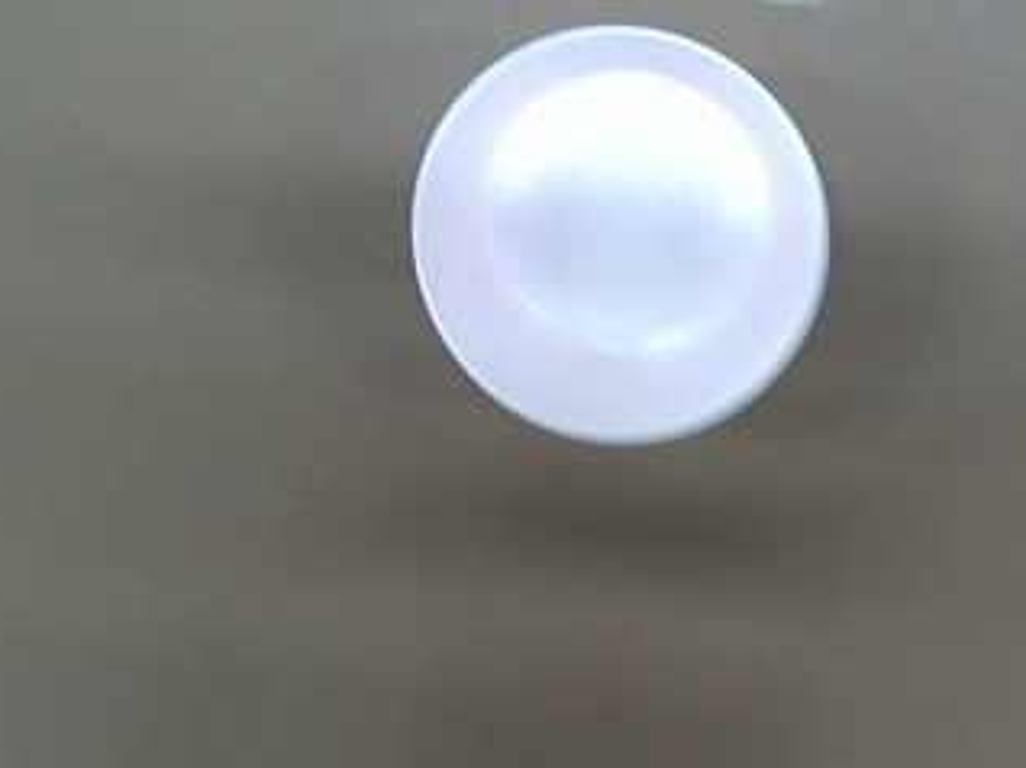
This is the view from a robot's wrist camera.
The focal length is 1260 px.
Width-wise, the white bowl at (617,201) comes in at 12.7cm.
